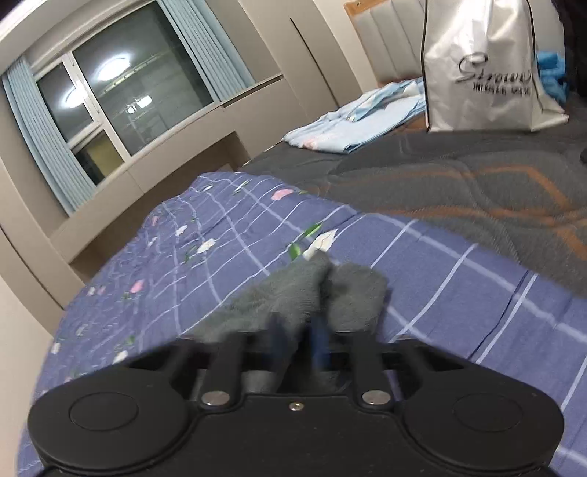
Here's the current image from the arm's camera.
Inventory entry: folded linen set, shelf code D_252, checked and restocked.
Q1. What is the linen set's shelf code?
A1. D_252

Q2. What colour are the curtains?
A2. Light blue

Q3. Compute the depth of the white drawstring bag @ (484, 66) in camera coordinates. [millimeters] No need to be exact. Tell me briefly.
A3. 307 mm or so.

Q4. Calculate the distance from the dark grey blanket @ (459, 184) to point (225, 167). [millimeters] No need to be exact. Tell me briefly.
A4. Looks like 1612 mm.

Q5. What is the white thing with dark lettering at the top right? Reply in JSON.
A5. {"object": "bag"}

Q6. Guess how far the dark grey blanket @ (459, 184) is from the lens. [millimeters] No need to be exact. Tell me briefly.
A6. Its depth is about 339 mm.

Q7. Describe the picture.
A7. A crumpled grey cloth lies on a bed with a patterned cover, seen past a dark gripper, with a window and curtains to the left and a bag in the background.

